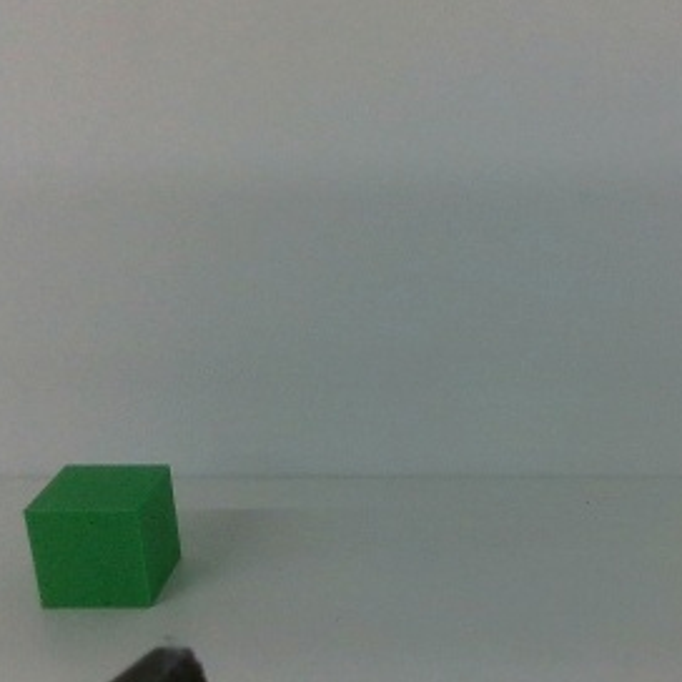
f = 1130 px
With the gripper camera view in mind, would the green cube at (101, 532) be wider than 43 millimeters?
yes
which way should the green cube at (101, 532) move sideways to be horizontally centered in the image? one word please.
right
